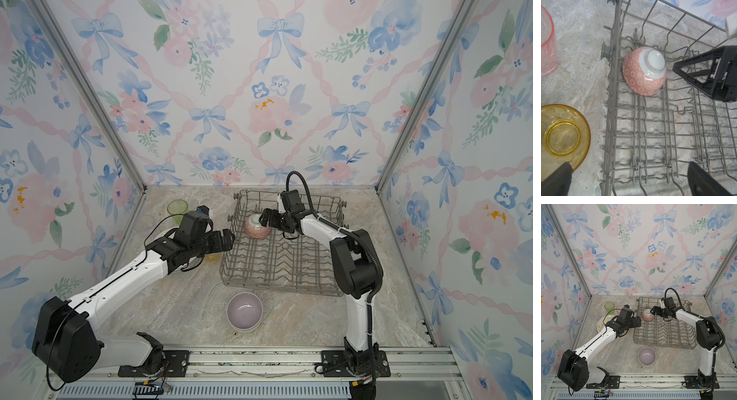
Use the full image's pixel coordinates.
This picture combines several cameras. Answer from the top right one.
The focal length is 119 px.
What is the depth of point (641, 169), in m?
0.257
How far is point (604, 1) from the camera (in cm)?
32.7
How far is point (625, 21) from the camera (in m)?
0.337
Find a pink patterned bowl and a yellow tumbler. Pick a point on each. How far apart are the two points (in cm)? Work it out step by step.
Pink patterned bowl: at (643, 74), depth ≈ 25.4 cm
Yellow tumbler: at (548, 141), depth ≈ 21.1 cm
Gap across the image ≈ 21.1 cm
Depth gap = 25.4 − 21.1 = 4.3 cm
Straight-line distance = √(gap across the image² + depth gap²) = √(21.1² + 4.3²) = 21.5 cm
